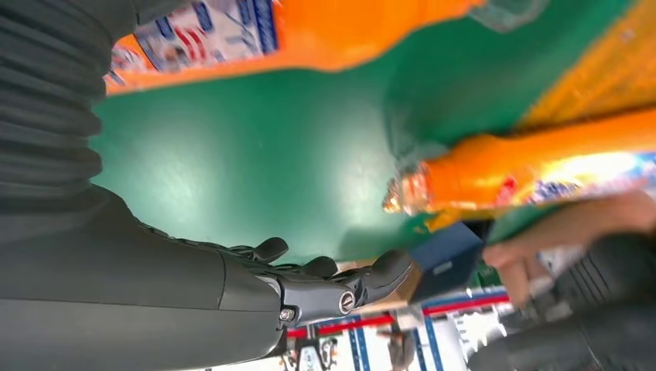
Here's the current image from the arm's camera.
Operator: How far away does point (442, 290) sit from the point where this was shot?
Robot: approx. 668 mm
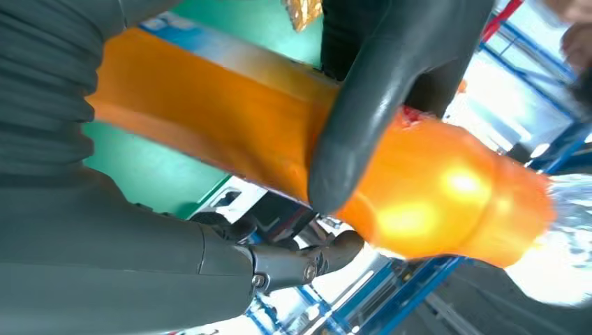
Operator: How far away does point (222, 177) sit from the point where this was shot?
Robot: approx. 839 mm
